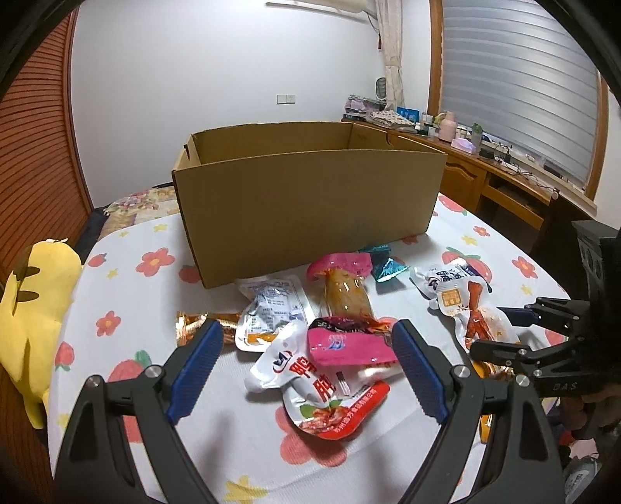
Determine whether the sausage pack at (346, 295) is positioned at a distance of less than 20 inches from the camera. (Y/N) Y.
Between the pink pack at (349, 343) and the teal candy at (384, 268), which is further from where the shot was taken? The teal candy.
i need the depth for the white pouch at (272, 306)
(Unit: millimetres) 189 millimetres.
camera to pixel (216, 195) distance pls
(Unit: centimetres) 17.1 centimetres.
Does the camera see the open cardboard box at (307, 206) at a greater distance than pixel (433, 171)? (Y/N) N.
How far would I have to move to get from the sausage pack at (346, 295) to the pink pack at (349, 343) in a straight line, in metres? 0.041 metres.
